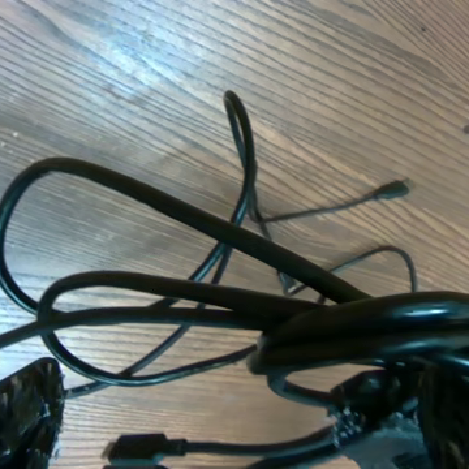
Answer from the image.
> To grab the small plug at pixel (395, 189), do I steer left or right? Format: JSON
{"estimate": "right"}
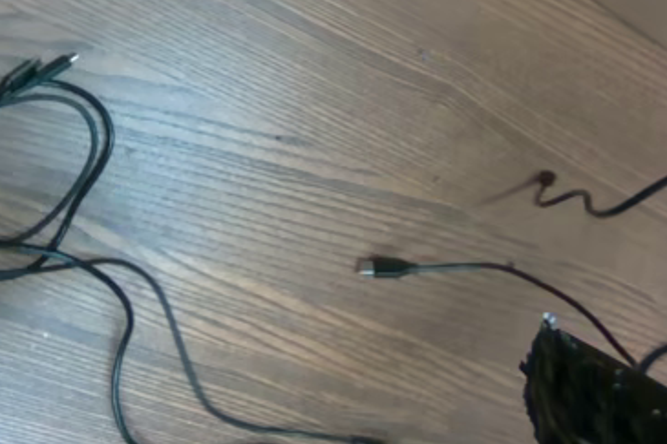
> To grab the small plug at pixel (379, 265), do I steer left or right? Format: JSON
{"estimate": "right"}
